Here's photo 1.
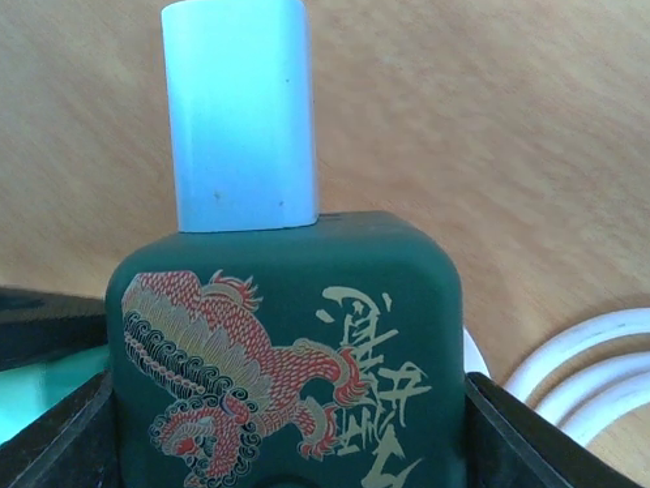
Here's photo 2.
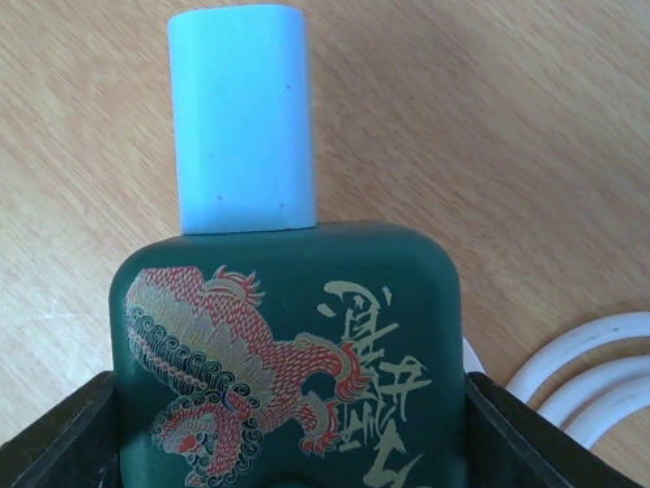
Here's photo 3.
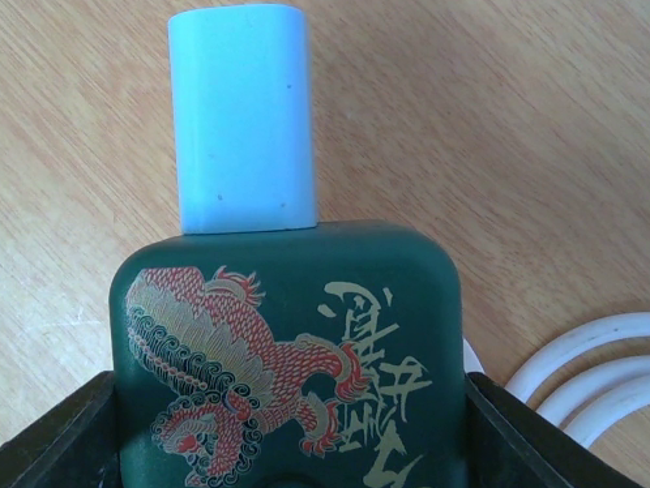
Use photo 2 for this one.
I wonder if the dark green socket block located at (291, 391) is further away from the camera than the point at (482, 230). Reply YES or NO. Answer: NO.
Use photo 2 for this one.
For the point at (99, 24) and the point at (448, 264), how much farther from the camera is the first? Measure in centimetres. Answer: 8.0 cm.
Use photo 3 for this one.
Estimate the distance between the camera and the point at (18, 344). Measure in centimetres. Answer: 17.1 cm.
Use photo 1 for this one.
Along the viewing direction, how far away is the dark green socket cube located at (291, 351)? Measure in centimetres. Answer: 7.8 cm.
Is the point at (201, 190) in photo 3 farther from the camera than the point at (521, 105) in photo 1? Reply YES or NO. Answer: NO.
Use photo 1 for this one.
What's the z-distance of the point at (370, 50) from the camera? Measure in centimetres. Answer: 15.8 cm.
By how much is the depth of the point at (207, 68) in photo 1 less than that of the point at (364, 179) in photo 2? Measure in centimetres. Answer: 7.4 cm.
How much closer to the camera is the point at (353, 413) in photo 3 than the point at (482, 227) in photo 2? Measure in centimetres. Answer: 8.3 cm.
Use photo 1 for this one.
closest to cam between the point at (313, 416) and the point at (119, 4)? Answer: The point at (313, 416).
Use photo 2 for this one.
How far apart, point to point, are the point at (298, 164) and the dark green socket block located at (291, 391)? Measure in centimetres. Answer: 4.0 cm.
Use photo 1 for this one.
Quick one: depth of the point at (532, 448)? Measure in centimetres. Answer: 7.2 cm.
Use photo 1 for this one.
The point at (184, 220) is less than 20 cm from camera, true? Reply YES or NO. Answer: YES.
